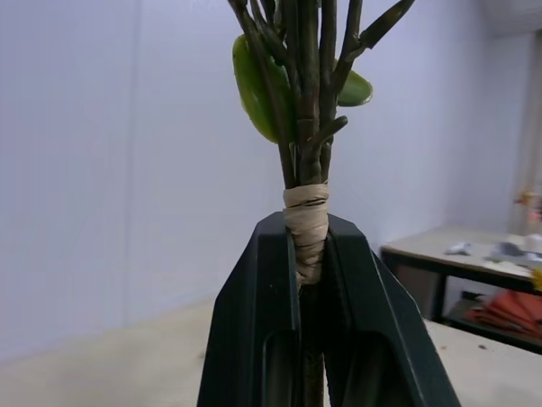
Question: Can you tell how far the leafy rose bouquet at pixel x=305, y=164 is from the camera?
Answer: around 7.8 cm

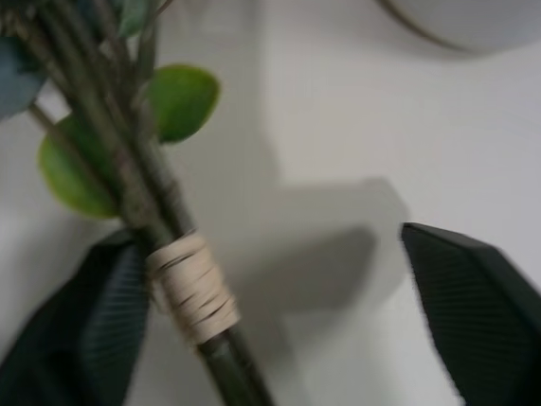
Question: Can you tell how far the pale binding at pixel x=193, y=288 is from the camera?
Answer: around 8.2 cm

